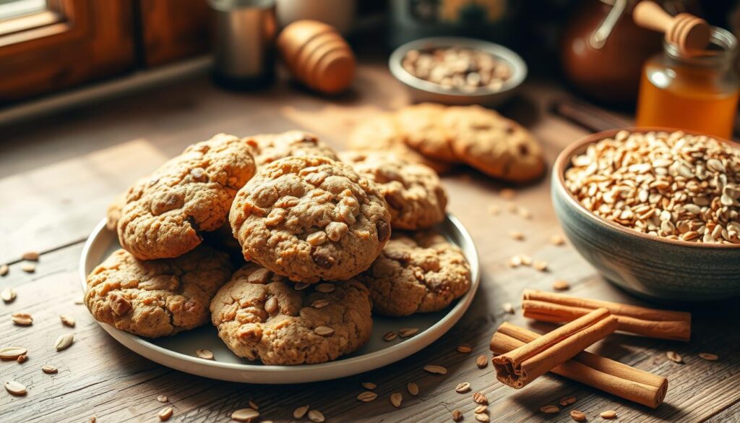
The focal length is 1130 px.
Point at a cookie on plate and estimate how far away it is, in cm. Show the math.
Position in the image: (310, 219)
Edges: (232, 210), (390, 228)
Span in the image = sqrt((390 - 232)**2 + (228 - 210)**2) = 159 px
True span ~ 7.9 cm
Depth = focal length * true span / span in the image = 1130 * 7.9 / 159 = 56.1 cm
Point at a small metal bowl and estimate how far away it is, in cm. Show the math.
Position in the image: (454, 93)
Edges: (391, 69), (525, 77)
Span in the image = sqrt((525 - 391)**2 + (77 - 69)**2) = 134 px
True span ~ 10.2 cm
Depth = focal length * true span / span in the image = 1130 * 10.2 / 134 = 86.0 cm
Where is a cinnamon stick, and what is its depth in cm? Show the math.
Position in the image: (591, 369)
Edges: (493, 333), (664, 395)
Span in the image = sqrt((664 - 493)**2 + (395 - 333)**2) = 182 px
True span ~ 9.3 cm
Depth = focal length * true span / span in the image = 1130 * 9.3 / 182 = 57.7 cm
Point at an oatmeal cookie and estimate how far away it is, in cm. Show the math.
Position in the image: (290, 318)
Edges: (211, 312), (371, 324)
Span in the image = sqrt((371 - 211)**2 + (324 - 312)**2) = 160 px
True span ~ 7.9 cm
Depth = focal length * true span / span in the image = 1130 * 7.9 / 160 = 55.8 cm
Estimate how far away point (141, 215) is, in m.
0.575
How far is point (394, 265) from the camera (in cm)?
60.0
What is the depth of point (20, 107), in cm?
81.2
